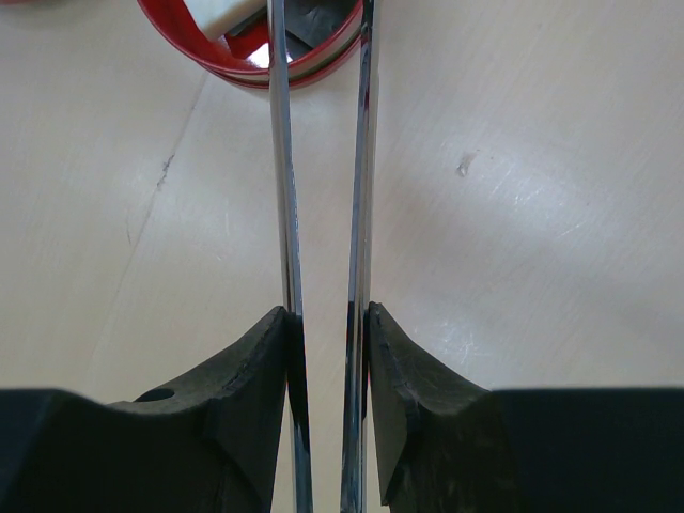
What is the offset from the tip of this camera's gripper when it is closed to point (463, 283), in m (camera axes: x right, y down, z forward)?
(0.068, -0.007, 0.073)

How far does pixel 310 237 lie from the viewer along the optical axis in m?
0.226

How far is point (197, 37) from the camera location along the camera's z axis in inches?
7.22

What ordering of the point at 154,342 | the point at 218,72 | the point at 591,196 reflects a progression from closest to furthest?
the point at 218,72 → the point at 591,196 → the point at 154,342

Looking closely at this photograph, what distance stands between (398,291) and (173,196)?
13.2cm

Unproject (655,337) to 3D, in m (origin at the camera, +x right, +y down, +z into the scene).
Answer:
(0.161, 0.040, 0.216)

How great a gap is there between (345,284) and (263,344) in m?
0.128

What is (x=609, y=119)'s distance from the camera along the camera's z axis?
195 millimetres

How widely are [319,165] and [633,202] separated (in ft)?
0.508

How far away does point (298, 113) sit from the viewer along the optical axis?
0.694ft

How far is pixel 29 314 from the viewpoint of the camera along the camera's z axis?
0.260 m

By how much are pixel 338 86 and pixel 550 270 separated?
142 millimetres

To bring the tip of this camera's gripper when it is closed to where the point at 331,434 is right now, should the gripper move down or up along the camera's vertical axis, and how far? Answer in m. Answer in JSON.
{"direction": "down", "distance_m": 0.086}

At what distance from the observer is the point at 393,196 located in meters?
0.215

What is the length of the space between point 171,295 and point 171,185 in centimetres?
6.3

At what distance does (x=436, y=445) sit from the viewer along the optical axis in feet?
0.160

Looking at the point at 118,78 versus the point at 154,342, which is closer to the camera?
the point at 118,78

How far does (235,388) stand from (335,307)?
157 millimetres

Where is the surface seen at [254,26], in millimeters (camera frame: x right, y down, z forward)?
(-40, -104, 187)

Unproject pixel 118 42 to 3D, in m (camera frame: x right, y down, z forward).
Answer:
(-0.116, -0.111, 0.214)

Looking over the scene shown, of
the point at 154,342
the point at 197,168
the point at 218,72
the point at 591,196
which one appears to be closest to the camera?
the point at 218,72

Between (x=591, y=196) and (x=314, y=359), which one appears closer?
(x=591, y=196)

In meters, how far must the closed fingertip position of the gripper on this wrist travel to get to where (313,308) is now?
0.088

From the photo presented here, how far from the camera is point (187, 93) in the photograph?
21.6 cm

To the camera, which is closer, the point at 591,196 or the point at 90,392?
the point at 591,196

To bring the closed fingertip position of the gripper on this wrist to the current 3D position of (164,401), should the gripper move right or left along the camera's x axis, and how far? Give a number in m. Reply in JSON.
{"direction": "left", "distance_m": 0.024}

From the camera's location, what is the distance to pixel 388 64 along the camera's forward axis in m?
0.201
